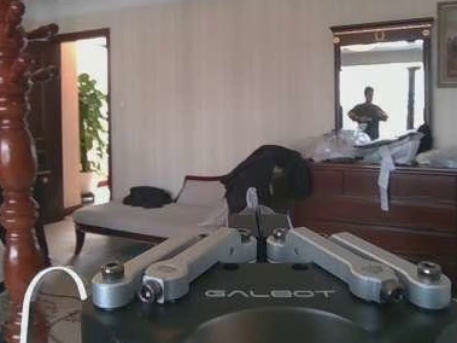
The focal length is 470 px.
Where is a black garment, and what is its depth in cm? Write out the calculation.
Location: (253, 170)
Opposite edges: (224, 185), (306, 166)
Span in pixels = sqrt((306 - 224)^2 + (185 - 166)^2) = 84 px
Physical span ≈ 59.7 cm
Depth = focal length * physical span / span in pixels = 470 * 59.7 / 84 = 334.0 cm
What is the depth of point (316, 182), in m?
3.361
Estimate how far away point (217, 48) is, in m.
4.289
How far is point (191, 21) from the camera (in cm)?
441.6
